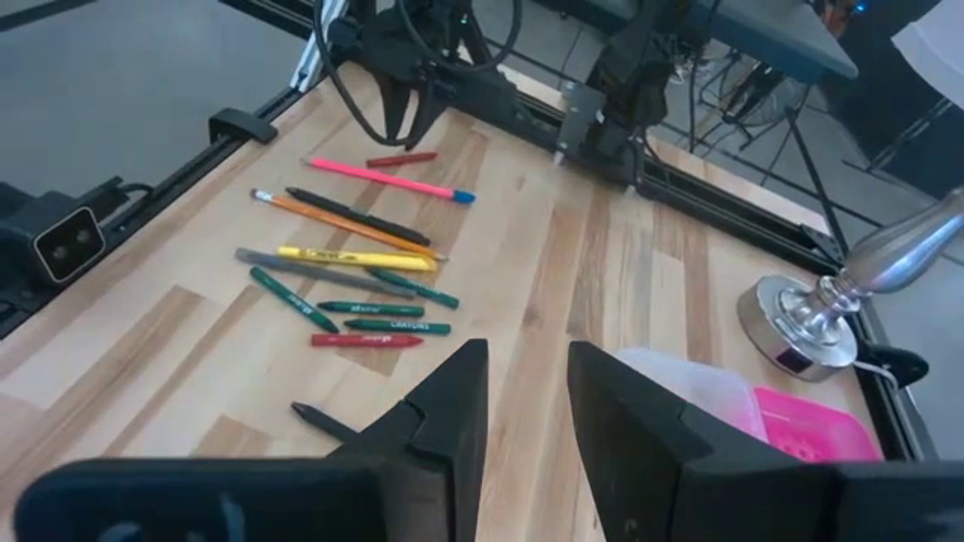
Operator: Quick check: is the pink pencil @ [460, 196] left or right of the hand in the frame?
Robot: Left.
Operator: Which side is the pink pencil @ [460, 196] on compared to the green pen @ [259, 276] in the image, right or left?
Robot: Right.
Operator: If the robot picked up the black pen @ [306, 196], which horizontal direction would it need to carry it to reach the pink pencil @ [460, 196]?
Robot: Right.
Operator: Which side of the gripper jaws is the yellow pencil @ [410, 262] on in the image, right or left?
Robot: Left.
